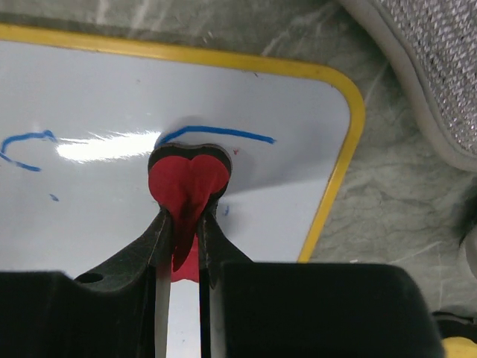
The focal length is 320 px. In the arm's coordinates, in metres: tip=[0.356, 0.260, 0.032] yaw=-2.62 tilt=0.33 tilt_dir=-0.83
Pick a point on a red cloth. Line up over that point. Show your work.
Red cloth: at (185, 179)
Going straight down, the gripper lands at: (193, 193)
Gap right in the image ≈ 0.000 m
Gap up in the image ≈ 0.026 m
Image right, in the arm's axes = (cos(yaw), sin(yaw)) = (cos(-2.62), sin(-2.62)) = (-0.867, -0.498)
Image up, in the arm's axes = (-sin(yaw), cos(yaw)) = (0.498, -0.867)
Move = gap right × image right + gap up × image up = 0.000 × (-0.867, -0.498) + 0.026 × (0.498, -0.867) = (0.013, -0.023) m
Goal = tip + move = (0.356, 0.260) + (0.013, -0.023) = (0.369, 0.237) m
Length of the move = √(0.013² + (-0.023)²) = 0.026 m
Lined up before moving (within 0.02 m)? 0.026 ≥ 0.02, so no
